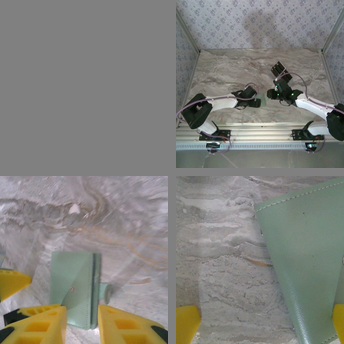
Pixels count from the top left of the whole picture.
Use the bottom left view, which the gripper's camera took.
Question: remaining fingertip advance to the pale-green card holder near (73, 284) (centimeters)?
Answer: 8.8

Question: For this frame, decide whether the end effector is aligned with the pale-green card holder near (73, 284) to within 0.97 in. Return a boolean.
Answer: false

